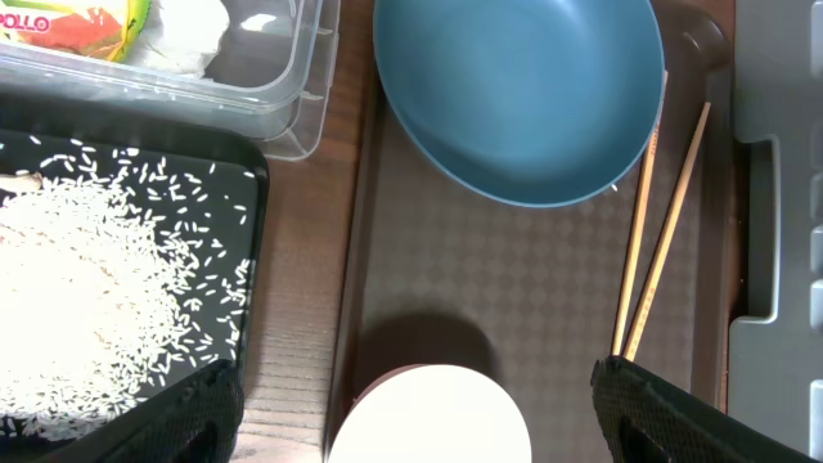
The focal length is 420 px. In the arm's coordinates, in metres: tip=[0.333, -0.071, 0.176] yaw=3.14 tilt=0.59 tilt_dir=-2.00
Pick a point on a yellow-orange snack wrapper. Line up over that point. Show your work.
Yellow-orange snack wrapper: at (64, 30)
Spot straight below the gripper: (337, 305)
Offset right in the image ≈ -0.148 m
Offset up in the image ≈ 0.148 m
Image right, in the arm's axes = (cos(yaw), sin(yaw)) = (cos(3.14), sin(3.14)) = (-1.000, 0.002)
Image up, in the arm's axes = (-sin(yaw), cos(yaw)) = (-0.002, -1.000)
Move = offset right × image right + offset up × image up = -0.148 × (-1.000, 0.002) + 0.148 × (-0.002, -1.000) = (0.148, -0.148) m
New position = tip + move = (0.333, -0.071) + (0.148, -0.148) = (0.481, -0.219) m
Distance to move = √(0.148² + (-0.148)²) = 0.209 m
Lined up already (within 0.02 m)? 0.209 ≥ 0.02, so no
